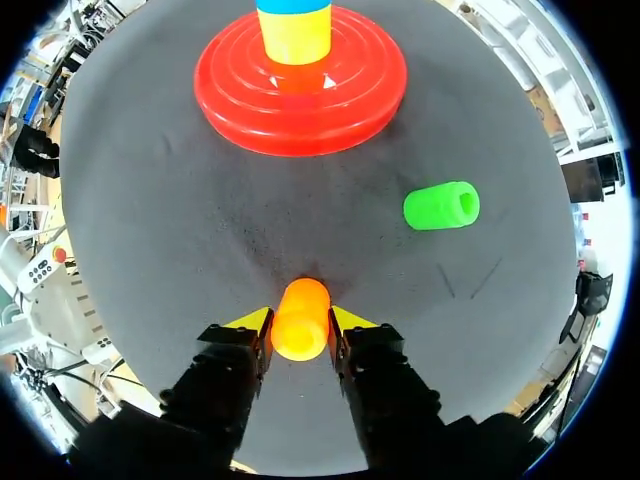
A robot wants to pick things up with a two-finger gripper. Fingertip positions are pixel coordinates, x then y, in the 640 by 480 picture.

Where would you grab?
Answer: [[426, 170], [438, 245]]

